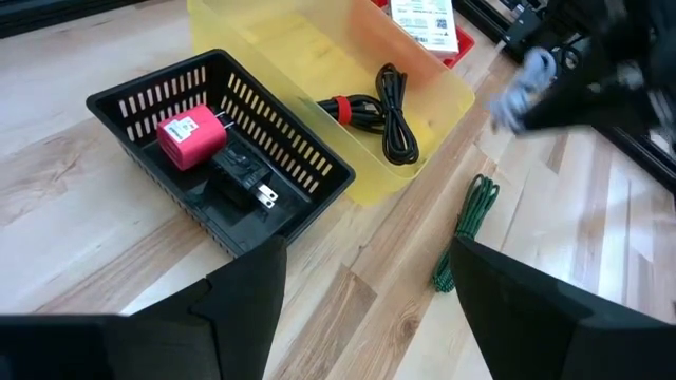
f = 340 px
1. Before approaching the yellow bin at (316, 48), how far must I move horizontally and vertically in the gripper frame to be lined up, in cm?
4.0 cm to the left, then 8.0 cm up
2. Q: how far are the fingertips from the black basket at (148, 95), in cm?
22.0 cm
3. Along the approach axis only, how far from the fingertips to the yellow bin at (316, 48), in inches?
13.8 in
